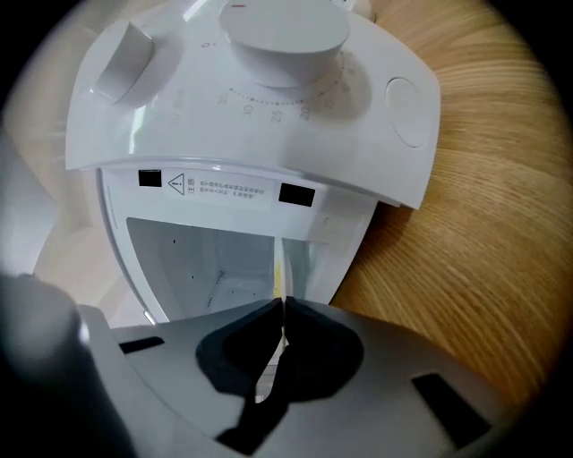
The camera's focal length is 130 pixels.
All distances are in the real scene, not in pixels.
* **Euclidean the point at 404,244–the point at 220,258:** 40.6 centimetres
* **distance the point at 200,217 to the point at 204,195:** 1.7 centimetres
* **distant one of the point at 233,284, the point at 404,244:** The point at 233,284
